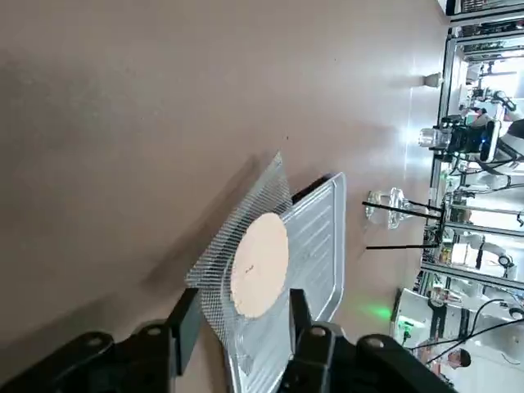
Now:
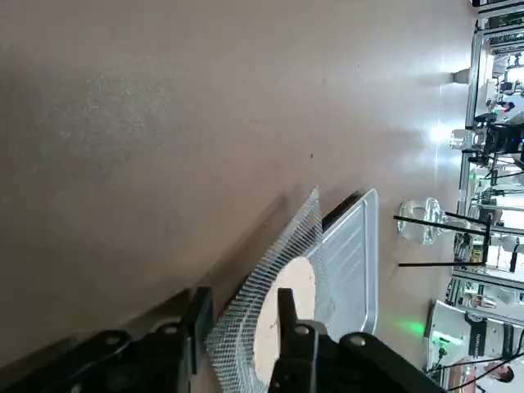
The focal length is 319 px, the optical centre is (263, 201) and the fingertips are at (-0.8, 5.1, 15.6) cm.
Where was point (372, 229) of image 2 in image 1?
[341, 209]
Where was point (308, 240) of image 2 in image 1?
[276, 198]
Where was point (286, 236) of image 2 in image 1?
[254, 192]
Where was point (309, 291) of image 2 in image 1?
[281, 245]
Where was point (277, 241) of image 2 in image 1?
[247, 197]
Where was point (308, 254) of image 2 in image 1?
[278, 214]
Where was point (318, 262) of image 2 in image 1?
[290, 229]
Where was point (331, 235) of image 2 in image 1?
[302, 208]
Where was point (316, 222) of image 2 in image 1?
[283, 182]
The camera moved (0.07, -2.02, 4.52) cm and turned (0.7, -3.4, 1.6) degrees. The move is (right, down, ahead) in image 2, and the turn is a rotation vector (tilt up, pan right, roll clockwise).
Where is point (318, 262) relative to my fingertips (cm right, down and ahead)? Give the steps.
In image 1: (290, 229)
Lens distortion: small
Corrected for the turn = (290, 229) rotated by (-0.7, 3.4, -1.6) degrees = (310, 232)
Parallax in y = 232 − 262 = -30 px
Pixels from centre = 232 − 201 = 31 px
Depth = (focal length × move down − pixels from centre × move ahead) / parallax = (319 × (-2.02) − 31 × 4.52) / (-30) = (-644.38 − 140.12) / (-30) = -784.5 / (-30) = 26.1 cm
Right of the camera = (x − centre x) × depth / focal length = (318 − 263) × 26.1 / 319 = 4.5 cm
Down from the camera = (y − centre y) × depth / focal length = (262 − 201) × 26.1 / 319 = 5.0 cm
Offset = (right, down, depth) − fingertips = (4.5, 5.0, 26.1) − (-0.8, 5.1, 15.6) = (5.3, -0.1, 10.5) cm
Between the fingers? no
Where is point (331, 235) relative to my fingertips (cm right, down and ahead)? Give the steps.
In image 1: (302, 208)
Lens distortion: small
Corrected for the turn = (302, 208) rotated by (-0.7, 3.4, -1.6) degrees = (322, 211)
Parallax in y = 211 − 235 = -24 px
Pixels from centre = 211 − 201 = 10 px
Depth = (focal length × move down − pixels from centre × move ahead) / parallax = (319 × (-2.02) − 10 × 4.52) / (-24) = (-644.38 − 45.2) / (-24) = -689.58 / (-24) = 28.7 cm
Right of the camera = (x − centre x) × depth / focal length = (331 − 263) × 28.7 / 319 = 6.1 cm
Down from the camera = (y − centre y) × depth / focal length = (235 − 201) × 28.7 / 319 = 3.1 cm
Offset = (right, down, depth) − fingertips = (6.1, 3.1, 28.7) − (-0.8, 5.1, 15.6) = (6.9, -2.0, 13.1) cm
Between the fingers? no
